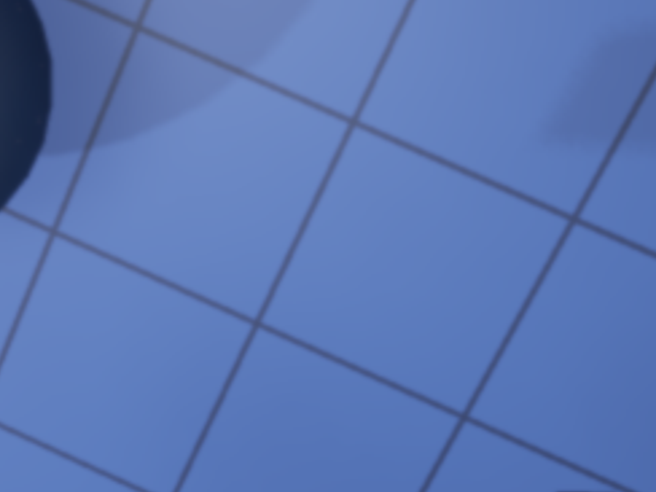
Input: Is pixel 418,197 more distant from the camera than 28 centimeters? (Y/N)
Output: N.
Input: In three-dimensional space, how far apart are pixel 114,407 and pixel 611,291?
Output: ~9.2 centimeters.
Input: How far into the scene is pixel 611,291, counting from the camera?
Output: ~20.4 centimeters.
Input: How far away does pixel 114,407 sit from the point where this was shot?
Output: ~21.0 centimeters.
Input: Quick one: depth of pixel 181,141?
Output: ~19.6 centimeters.
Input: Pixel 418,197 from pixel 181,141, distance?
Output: ~4.3 centimeters.
